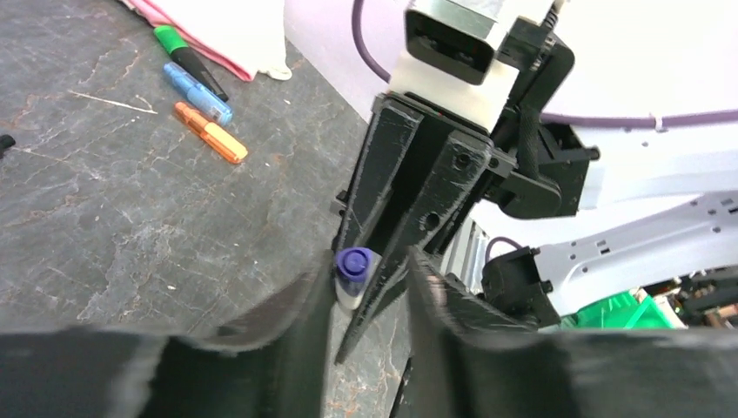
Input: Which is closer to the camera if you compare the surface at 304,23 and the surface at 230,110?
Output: the surface at 230,110
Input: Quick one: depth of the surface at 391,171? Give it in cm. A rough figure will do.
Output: 19cm
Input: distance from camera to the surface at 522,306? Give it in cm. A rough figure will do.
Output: 39cm
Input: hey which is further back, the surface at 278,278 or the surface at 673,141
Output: the surface at 278,278
